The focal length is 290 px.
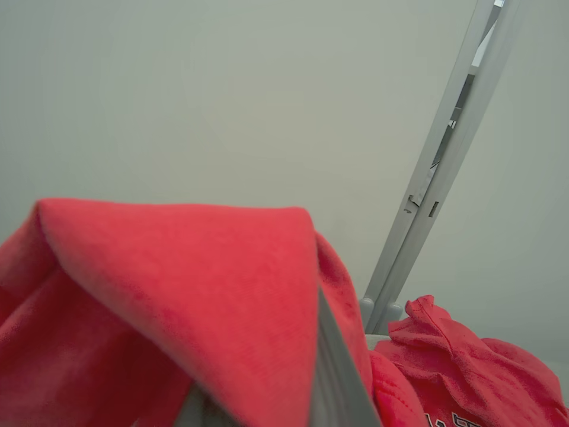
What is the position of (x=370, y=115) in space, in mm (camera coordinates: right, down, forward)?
(161, -184, 557)

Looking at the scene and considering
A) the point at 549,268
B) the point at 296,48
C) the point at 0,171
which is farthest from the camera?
the point at 549,268

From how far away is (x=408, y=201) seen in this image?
0.624 meters

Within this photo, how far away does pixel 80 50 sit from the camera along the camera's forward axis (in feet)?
1.608

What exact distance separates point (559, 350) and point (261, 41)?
1.024 meters

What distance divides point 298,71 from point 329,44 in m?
0.067

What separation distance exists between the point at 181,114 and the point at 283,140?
20.4cm

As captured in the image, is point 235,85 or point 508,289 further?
point 508,289

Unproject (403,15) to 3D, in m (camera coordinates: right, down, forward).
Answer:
(0.201, -0.334, 0.494)

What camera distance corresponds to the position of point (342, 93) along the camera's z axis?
540 millimetres

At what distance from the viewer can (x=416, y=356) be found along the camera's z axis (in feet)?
1.077

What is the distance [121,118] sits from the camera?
543mm

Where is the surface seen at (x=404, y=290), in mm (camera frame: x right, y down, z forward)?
(279, 181, 696)

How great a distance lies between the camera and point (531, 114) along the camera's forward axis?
55.7 cm

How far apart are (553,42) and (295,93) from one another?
458mm

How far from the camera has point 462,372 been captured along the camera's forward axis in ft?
0.904

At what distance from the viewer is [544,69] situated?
52.6 cm

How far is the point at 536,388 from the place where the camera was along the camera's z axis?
0.249m

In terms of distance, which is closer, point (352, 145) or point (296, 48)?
point (296, 48)

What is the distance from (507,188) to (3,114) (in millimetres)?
1032

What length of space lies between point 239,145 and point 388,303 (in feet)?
1.644

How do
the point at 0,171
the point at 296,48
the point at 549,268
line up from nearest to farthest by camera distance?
the point at 296,48
the point at 0,171
the point at 549,268

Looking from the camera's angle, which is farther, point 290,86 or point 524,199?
point 524,199
